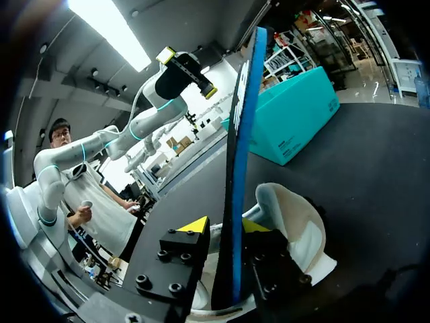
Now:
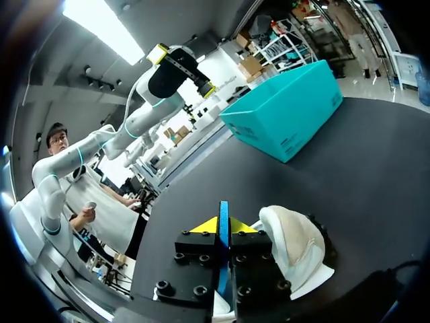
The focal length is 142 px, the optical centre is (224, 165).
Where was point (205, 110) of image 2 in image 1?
[208, 121]
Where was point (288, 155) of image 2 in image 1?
[286, 157]
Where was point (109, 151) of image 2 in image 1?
[112, 152]
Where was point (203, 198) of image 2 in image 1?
[201, 202]
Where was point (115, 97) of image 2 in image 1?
[120, 102]
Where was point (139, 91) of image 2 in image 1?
[145, 93]
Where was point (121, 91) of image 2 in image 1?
[126, 97]
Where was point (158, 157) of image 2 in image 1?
[159, 166]
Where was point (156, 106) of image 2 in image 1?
[161, 109]
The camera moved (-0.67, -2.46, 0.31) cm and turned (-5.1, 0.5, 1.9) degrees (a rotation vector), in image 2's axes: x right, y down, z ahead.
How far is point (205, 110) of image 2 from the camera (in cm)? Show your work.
Same point in image 1: (208, 121)
Lens distortion: small
Without the rotation = (208, 121) rotated by (5.1, -0.5, -1.9) degrees = (204, 107)
Parallax in y = 107 - 110 = -3 px, too small to triangulate
Depth ≈ 378.8 cm
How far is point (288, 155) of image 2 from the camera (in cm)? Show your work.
Same point in image 1: (286, 157)
Lens distortion: too large to triangulate
Depth ≈ 29.1 cm
